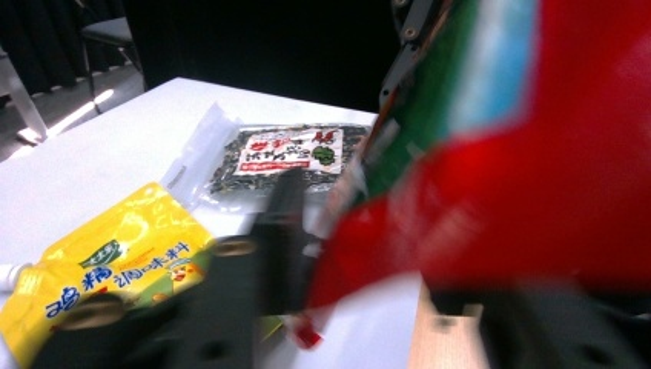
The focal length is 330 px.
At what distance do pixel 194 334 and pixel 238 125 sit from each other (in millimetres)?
456

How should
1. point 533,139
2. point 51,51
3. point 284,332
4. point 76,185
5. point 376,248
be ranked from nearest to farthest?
point 533,139
point 376,248
point 284,332
point 76,185
point 51,51

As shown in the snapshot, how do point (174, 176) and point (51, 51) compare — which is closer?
point (174, 176)

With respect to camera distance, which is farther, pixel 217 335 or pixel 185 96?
pixel 185 96

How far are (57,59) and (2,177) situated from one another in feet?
6.58

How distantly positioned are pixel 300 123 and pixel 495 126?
1.515 feet

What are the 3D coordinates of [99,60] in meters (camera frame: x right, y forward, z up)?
(-1.470, 2.143, 0.805)

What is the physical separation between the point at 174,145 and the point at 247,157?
0.12 metres

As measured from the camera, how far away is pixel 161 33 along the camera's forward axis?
118.8 cm

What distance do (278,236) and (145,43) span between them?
58.15 inches

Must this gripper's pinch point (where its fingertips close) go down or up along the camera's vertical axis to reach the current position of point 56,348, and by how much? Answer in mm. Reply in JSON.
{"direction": "down", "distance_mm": 19}

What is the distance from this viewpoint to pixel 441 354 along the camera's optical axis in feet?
0.85

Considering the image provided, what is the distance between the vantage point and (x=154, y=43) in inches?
48.92

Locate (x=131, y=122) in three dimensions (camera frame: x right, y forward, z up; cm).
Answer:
(-28.4, 48.4, 9.2)

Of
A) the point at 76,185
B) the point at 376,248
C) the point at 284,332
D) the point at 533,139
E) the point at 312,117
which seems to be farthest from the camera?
the point at 312,117

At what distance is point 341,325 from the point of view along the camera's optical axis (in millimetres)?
254

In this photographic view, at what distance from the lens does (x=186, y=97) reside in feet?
1.82

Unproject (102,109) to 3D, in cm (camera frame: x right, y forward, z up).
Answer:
(-121.3, 179.3, 40.7)

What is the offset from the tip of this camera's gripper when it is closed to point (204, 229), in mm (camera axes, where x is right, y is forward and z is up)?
(-121, 194, -34)

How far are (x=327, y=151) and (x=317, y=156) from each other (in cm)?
1.5

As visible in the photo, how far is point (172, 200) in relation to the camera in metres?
0.32

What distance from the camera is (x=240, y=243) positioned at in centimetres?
7.4

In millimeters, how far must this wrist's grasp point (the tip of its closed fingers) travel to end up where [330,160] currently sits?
260

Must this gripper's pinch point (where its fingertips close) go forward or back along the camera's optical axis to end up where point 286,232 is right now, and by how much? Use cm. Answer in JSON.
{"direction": "back", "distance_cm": 3.3}

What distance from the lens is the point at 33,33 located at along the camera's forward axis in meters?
1.75

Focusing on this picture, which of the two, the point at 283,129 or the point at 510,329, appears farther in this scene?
the point at 283,129

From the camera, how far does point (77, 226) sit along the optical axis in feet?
1.05
